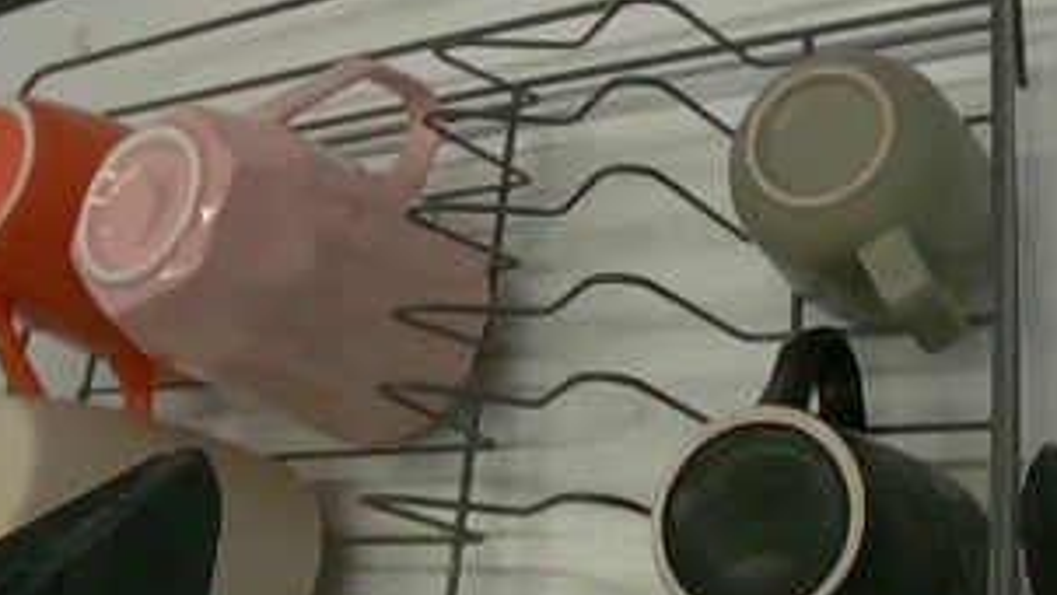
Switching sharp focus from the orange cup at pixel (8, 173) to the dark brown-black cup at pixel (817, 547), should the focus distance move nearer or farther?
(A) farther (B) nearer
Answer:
(B)
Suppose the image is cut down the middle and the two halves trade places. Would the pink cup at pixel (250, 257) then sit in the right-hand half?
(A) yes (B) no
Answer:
(A)
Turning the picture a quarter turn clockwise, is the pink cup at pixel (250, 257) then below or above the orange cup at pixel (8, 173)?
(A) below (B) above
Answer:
(A)
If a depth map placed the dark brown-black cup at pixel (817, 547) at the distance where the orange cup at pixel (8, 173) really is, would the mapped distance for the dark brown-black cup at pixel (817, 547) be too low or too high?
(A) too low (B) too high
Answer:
(B)
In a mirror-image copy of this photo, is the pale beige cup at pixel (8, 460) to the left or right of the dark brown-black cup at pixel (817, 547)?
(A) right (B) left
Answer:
(A)
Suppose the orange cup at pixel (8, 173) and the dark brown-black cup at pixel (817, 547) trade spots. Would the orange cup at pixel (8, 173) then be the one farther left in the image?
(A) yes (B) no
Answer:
(B)
